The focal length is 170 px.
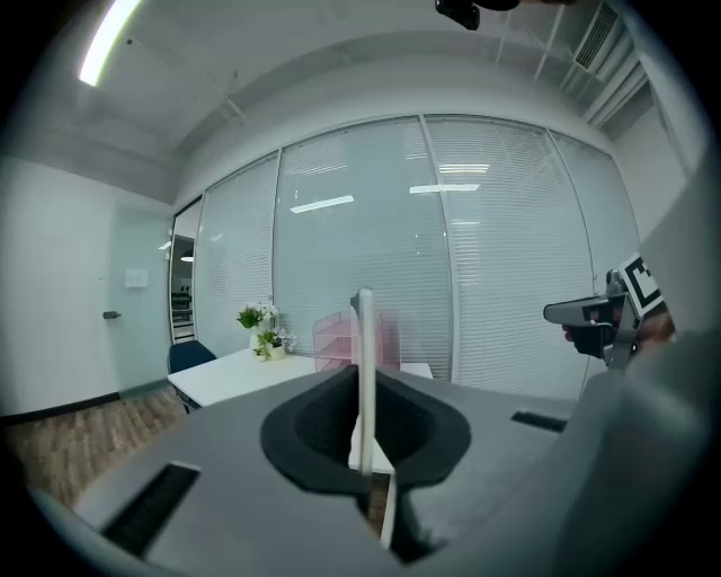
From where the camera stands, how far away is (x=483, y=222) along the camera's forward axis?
80.9 centimetres

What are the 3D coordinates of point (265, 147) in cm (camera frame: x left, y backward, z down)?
(90.1, -122.4, -133.9)

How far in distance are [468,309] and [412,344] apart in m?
0.350

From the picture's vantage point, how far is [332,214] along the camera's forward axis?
3.324 feet

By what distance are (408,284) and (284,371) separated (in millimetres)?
779

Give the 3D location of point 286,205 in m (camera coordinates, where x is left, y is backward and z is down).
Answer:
(0.523, -1.096, -0.585)

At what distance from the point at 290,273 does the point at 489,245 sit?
1.204m

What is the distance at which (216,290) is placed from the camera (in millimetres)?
1220

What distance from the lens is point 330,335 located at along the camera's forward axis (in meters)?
0.592

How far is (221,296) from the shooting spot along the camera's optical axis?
119.9cm

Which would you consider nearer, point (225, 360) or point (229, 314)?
point (225, 360)

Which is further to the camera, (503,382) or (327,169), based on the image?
(327,169)

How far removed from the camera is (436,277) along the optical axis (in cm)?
86.7

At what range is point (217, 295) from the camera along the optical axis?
1.212m

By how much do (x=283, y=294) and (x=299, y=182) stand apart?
82.2 centimetres

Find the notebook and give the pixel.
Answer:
[365, 360]

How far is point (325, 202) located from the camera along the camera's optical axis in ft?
3.383

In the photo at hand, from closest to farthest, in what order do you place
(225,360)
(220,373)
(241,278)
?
(220,373)
(225,360)
(241,278)
